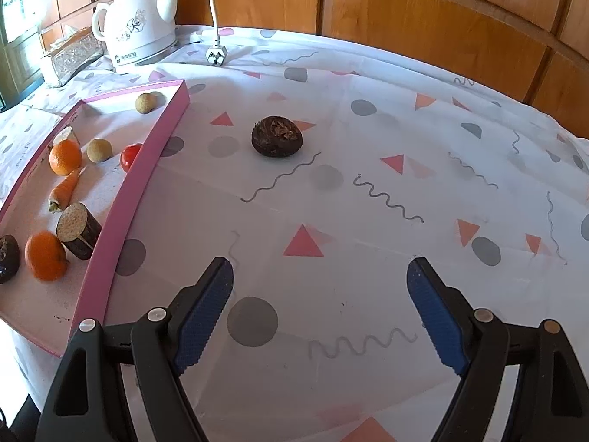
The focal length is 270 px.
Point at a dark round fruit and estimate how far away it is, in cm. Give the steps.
Pixel: (276, 143)
Edge pixels: (251, 136), (302, 136)
Apparent span = 302 - 251 = 51 px
True span ≈ 4.5 cm
Depth = focal length · true span / apparent span = 270 · 4.5 / 51 = 23.8 cm
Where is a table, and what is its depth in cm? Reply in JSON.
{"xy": [369, 187], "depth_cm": 22.5}
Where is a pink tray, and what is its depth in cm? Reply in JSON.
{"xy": [151, 161], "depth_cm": 20.3}
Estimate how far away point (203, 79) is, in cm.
32.2
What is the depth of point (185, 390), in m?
0.102
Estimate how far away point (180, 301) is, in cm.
7.6
